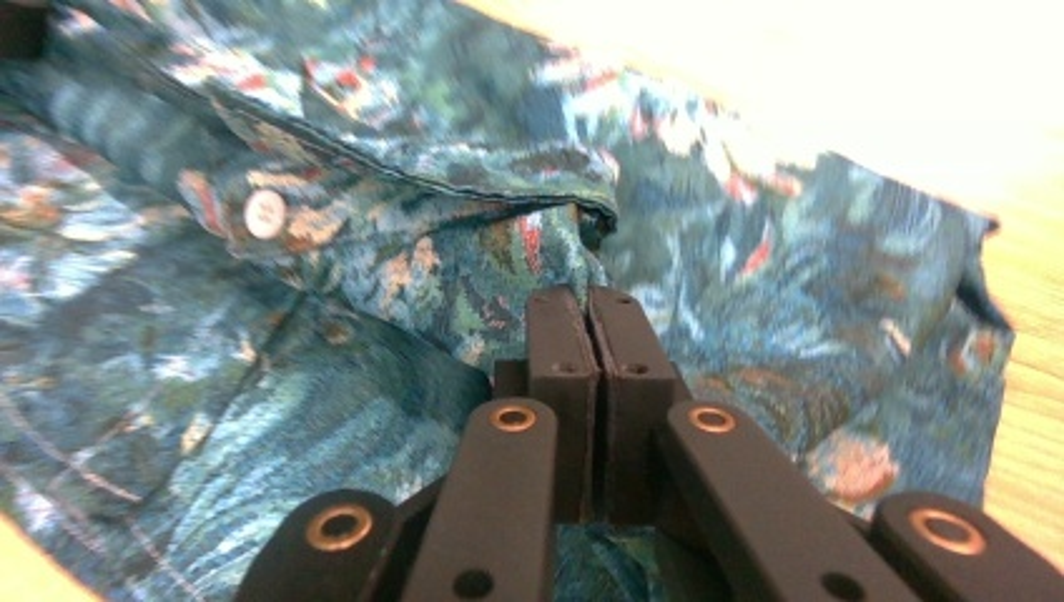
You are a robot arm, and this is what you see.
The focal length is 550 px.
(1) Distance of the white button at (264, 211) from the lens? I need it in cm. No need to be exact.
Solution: Around 16 cm
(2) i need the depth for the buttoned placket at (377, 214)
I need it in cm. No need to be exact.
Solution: Around 15 cm
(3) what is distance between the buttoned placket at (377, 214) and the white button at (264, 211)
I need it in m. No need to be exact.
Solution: Around 0.04 m
